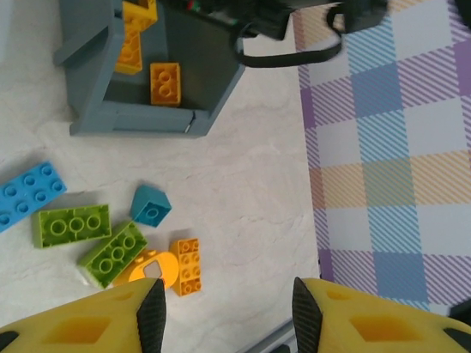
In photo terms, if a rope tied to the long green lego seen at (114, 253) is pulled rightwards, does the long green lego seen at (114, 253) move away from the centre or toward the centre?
toward the centre

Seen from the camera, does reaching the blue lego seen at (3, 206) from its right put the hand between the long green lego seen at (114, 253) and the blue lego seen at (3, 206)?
yes

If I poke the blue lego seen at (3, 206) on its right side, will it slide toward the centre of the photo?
no

